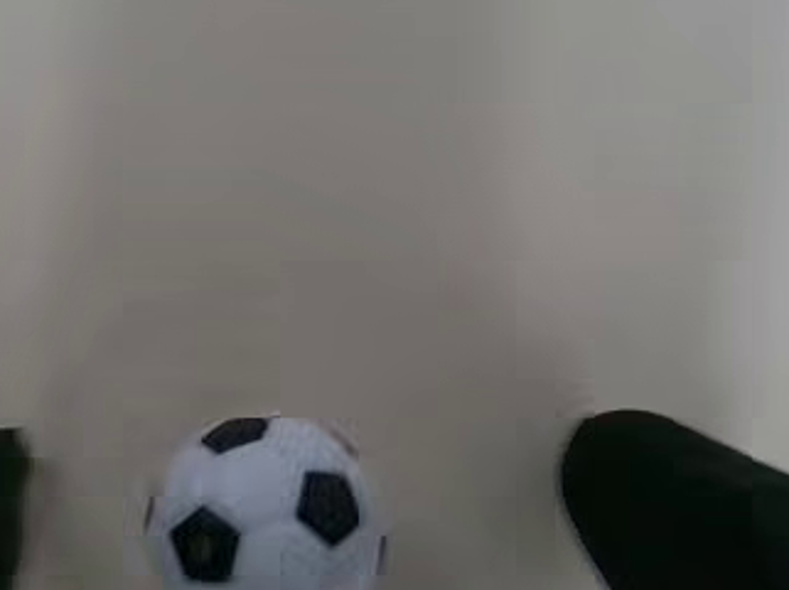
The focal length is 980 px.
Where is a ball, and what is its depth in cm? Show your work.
Pixel: (264, 532)
Endpoints: (154, 572), (371, 500)
Span in pixels = sqrt((371 - 154)^2 + (572 - 500)^2) = 229 px
Actual span ≈ 2.1 cm
Depth = focal length * actual span / span in pixels = 980 * 2.1 / 229 = 9.0 cm
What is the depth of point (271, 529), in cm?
8.7
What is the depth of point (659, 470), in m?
0.08
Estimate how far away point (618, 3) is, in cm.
11.4
